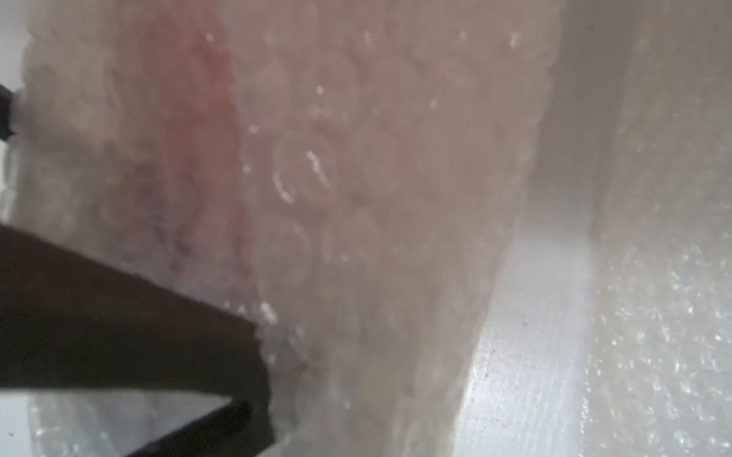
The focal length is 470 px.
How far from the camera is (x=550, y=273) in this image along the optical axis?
17.1 centimetres

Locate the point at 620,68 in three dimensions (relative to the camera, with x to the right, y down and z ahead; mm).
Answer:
(82, -48, 159)

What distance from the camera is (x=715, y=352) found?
0.170 meters

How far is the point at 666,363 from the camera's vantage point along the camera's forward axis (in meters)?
0.172

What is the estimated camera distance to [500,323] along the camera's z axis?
17.6 cm

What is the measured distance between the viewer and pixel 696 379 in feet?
0.563

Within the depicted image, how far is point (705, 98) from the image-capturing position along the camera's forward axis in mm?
158

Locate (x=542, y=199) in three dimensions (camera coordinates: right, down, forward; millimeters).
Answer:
(61, -9, 167)

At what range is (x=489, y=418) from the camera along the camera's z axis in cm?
18.2

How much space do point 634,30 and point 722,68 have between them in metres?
0.029

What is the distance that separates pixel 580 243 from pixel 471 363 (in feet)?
0.184

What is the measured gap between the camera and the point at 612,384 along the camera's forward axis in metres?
0.175

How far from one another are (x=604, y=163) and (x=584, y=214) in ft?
0.055

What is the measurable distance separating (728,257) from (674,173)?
33mm

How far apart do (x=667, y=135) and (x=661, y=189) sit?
1.6cm

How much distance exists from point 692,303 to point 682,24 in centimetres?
8.6

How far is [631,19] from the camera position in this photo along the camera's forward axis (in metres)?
0.157

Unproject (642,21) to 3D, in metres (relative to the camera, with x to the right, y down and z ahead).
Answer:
(0.087, -0.060, 0.157)
